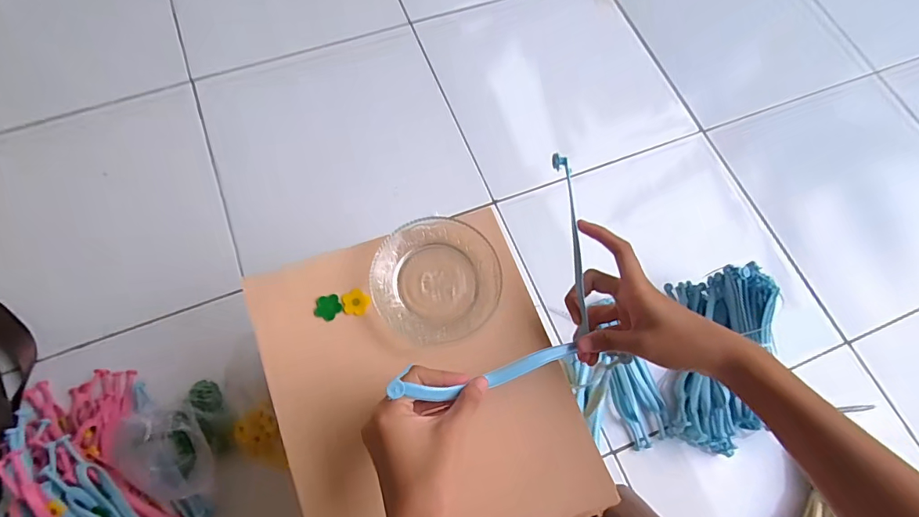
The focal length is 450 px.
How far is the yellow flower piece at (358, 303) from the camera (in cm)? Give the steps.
Opposite edges: (341, 301), (371, 301)
True size ≈ 2.8 cm
Apparent size = 371 − 341 = 30 px
Distance = focal length × true size / apparent size = 450 × 2.8 / 30 = 42.0 cm
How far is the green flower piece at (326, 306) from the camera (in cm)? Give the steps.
Opposite edges: (313, 309), (343, 309)
True size ≈ 2.7 cm
Apparent size = 343 − 313 = 30 px
Distance = focal length × true size / apparent size = 450 × 2.7 / 30 = 40.5 cm
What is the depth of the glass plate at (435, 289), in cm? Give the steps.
Opposite edges: (368, 280), (502, 280)
True size ≈ 12.3 cm
Apparent size = 502 − 368 = 134 px
Distance = focal length × true size / apparent size = 450 × 12.3 / 134 = 41.3 cm
